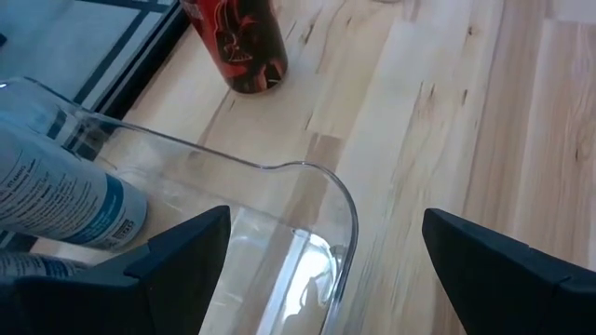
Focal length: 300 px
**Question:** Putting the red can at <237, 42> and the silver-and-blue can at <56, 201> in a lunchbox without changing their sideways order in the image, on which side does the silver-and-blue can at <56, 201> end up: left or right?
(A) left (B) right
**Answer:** A

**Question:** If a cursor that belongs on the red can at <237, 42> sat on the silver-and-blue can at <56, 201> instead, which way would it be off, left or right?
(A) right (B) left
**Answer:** B

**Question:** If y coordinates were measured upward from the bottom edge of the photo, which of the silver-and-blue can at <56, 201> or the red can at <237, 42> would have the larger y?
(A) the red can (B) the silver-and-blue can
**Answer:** A

